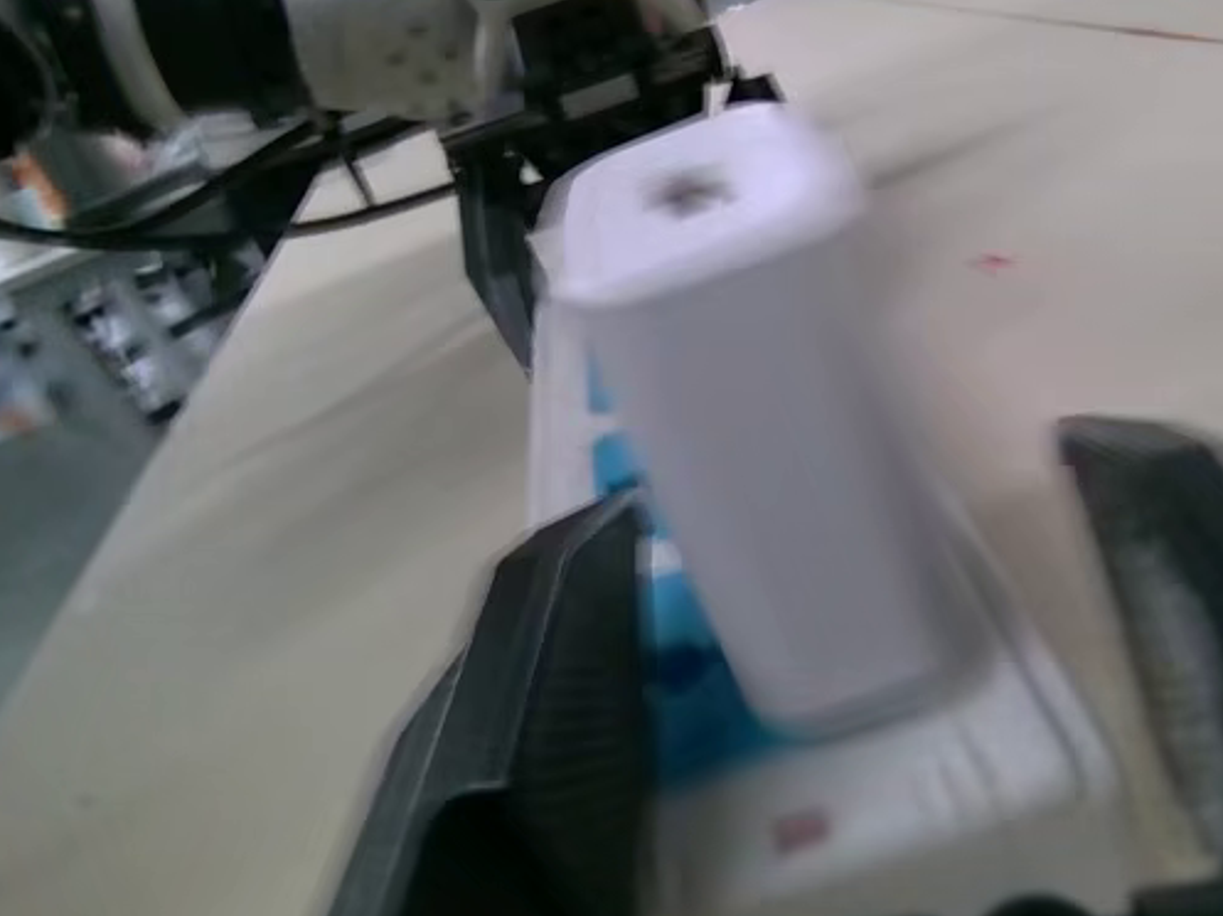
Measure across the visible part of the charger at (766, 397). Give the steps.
Physical size ≈ 6.1 cm
Endpoints: (664, 133), (891, 716)
Size in pixels = sqrt((891 - 664)^2 + (716 - 133)^2) = 626 px
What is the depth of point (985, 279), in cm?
23.1
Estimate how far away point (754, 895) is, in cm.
8.3
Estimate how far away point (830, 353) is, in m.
0.079
